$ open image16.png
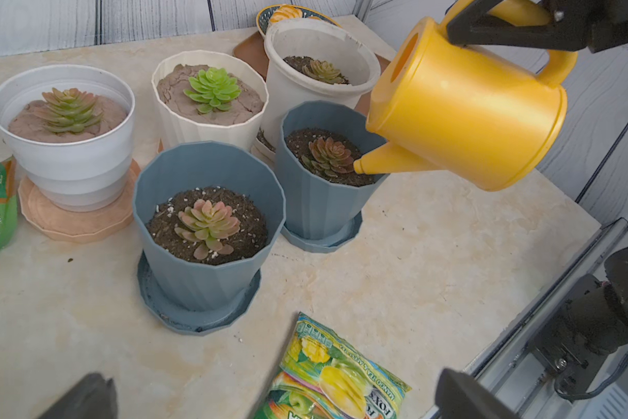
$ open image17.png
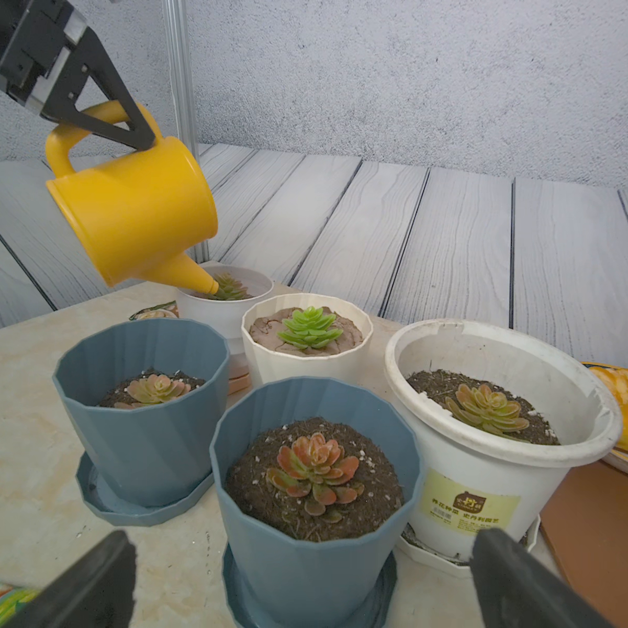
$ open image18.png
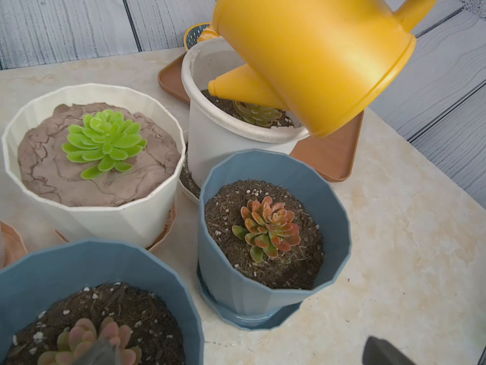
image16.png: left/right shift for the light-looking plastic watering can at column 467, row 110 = 0.147 m to the right
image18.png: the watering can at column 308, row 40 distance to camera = 0.162 m
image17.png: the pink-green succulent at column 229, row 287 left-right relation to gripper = Left
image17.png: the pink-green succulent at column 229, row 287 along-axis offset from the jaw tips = 0.370 m
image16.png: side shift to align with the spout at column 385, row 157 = 0.113 m to the right
